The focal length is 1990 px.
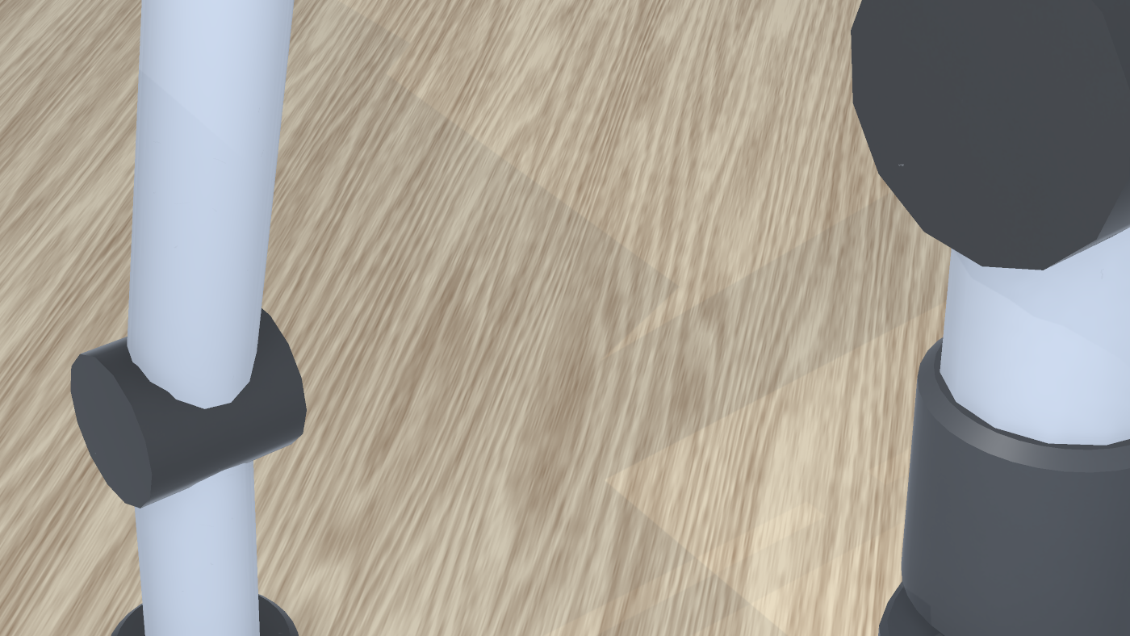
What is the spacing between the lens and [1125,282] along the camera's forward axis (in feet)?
1.162

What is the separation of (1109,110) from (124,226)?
90.2 centimetres

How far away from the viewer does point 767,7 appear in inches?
56.59

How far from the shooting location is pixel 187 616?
31.23 inches

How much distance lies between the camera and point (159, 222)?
67.1cm

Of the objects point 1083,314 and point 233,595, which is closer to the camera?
point 1083,314

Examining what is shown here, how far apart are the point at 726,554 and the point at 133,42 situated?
23.92 inches

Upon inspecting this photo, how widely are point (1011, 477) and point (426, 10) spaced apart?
1068mm

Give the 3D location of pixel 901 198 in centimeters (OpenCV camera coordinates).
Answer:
(6.1, -2.2, 36.1)

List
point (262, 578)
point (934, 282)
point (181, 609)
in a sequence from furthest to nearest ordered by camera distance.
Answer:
point (934, 282) > point (262, 578) > point (181, 609)

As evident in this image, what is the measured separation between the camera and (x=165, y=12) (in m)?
0.614

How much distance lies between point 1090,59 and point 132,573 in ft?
2.236

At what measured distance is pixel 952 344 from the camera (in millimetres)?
385

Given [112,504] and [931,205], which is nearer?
[931,205]

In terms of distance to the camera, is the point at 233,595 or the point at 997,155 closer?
the point at 997,155

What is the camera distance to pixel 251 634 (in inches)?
32.23

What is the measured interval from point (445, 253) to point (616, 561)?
272mm

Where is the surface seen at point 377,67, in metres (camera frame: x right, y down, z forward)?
(-0.125, -0.167, 1.328)

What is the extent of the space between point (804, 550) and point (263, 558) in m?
0.257

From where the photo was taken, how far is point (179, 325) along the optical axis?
2.297 feet

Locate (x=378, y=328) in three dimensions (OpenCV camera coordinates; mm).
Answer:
(-101, 6, 1085)

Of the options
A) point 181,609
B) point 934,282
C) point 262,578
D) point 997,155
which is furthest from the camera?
point 934,282

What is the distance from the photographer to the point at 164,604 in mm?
793
